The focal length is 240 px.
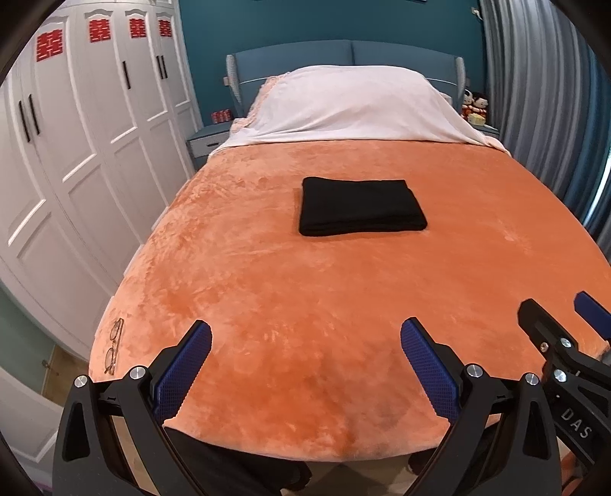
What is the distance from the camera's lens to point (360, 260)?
19.80 inches

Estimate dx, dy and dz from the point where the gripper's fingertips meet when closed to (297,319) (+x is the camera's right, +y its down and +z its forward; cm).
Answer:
(-1.9, 7.9, 28.6)

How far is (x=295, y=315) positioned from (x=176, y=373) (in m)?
0.35

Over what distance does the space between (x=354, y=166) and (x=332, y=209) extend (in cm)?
34.9

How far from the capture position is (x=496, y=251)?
0.47 metres

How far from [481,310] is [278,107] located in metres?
1.39

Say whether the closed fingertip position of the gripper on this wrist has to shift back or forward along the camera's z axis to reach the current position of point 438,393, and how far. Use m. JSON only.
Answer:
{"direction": "back", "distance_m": 0.062}

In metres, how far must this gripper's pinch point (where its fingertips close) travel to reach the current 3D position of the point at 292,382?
0.26

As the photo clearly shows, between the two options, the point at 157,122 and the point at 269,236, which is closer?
the point at 269,236

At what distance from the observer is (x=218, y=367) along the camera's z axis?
0.35 metres

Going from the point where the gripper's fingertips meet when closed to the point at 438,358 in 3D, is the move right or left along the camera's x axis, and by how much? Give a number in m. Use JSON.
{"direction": "right", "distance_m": 0.051}

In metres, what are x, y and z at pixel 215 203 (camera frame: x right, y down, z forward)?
(-0.310, -0.177, 0.738)

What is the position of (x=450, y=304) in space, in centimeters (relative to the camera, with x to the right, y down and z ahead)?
(27.8, 9.3, 39.4)

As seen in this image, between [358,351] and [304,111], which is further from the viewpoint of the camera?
[304,111]

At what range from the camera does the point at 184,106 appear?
61.90 inches

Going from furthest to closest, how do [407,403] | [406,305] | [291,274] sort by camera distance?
[291,274] > [406,305] > [407,403]

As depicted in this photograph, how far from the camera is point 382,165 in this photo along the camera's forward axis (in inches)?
32.32

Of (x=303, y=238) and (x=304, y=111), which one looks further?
(x=304, y=111)

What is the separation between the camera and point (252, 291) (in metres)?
0.47

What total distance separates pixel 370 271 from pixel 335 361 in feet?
0.68

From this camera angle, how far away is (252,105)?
4.744ft

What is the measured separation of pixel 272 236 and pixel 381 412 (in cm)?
46.0

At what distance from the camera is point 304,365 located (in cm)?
34.9

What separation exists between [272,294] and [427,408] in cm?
35.4

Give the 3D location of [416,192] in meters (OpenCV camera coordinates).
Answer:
(0.342, -0.202, 0.674)

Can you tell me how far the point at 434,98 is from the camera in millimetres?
959

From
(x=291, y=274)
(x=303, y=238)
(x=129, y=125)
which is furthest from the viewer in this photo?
(x=129, y=125)
